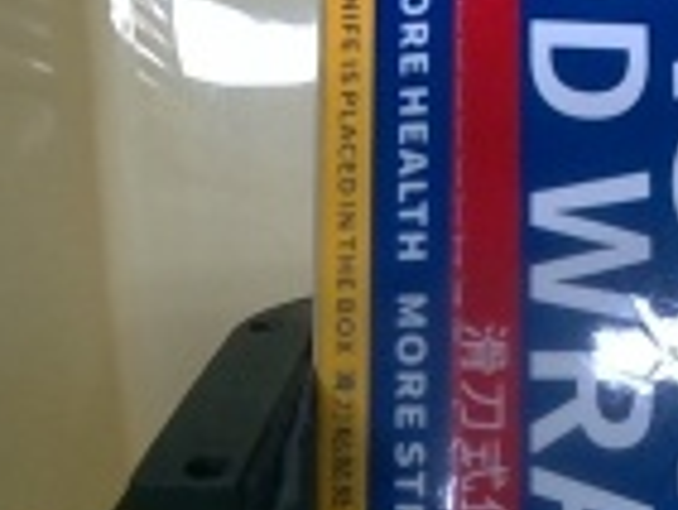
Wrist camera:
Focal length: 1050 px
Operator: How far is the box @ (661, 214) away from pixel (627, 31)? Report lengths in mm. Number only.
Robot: 17
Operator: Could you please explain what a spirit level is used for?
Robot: A spirit level is used to check whether a surface is exactly horizontal or vertical.
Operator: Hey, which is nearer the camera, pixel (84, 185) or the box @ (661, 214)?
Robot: box @ (661, 214)
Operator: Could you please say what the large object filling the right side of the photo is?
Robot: It is a blue, red and yellow printed box, apparently for some kind of wrap.
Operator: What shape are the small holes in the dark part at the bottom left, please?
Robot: Round
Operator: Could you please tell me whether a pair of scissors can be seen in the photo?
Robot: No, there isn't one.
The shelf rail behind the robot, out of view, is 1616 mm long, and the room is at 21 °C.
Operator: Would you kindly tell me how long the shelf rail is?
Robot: 1616 mm
